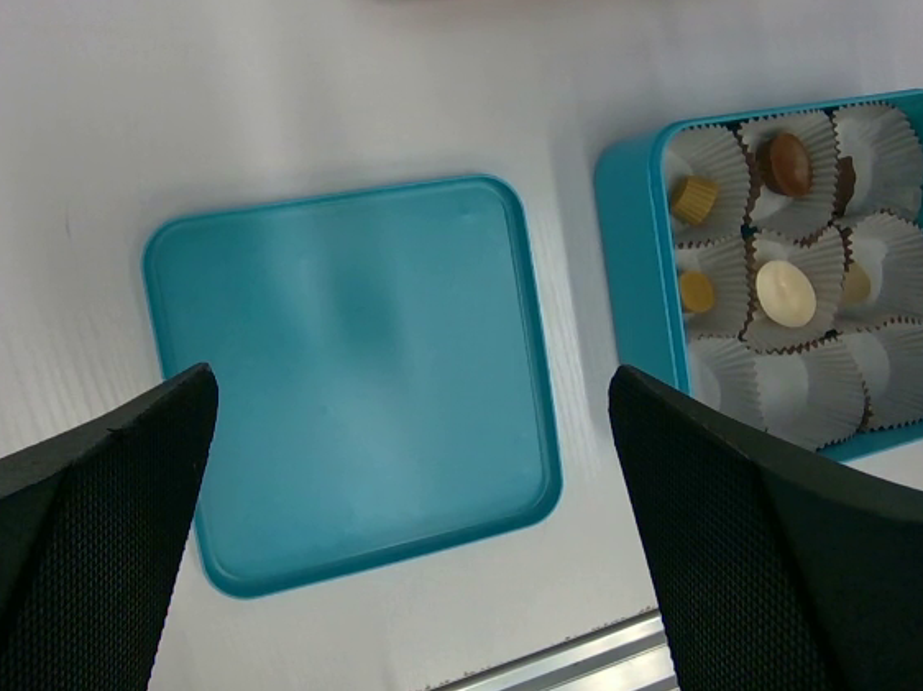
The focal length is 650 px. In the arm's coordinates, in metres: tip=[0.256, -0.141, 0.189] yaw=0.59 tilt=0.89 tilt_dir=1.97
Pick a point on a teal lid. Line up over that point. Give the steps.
Teal lid: at (352, 383)
Where the gripper would land: (338, 337)
Error right in the picture ≈ 0.007 m
Error up in the picture ≈ -0.022 m
Picture right, in the arm's axes = (cos(yaw), sin(yaw)) = (cos(0.59), sin(0.59)) = (0.831, 0.556)
Picture up, in the arm's axes = (-sin(yaw), cos(yaw)) = (-0.556, 0.831)
Move = error right * picture right + error up * picture up = 0.007 * (0.831, 0.556) + (-0.022) * (-0.556, 0.831) = (0.018, -0.014) m
Target = tip + move = (0.256, -0.141) + (0.018, -0.014) = (0.274, -0.155) m
Length of the move = sqrt(0.018^2 + (-0.014)^2) = 0.023 m
Already lined up (within 0.02 m)? 0.023 >= 0.02, so no
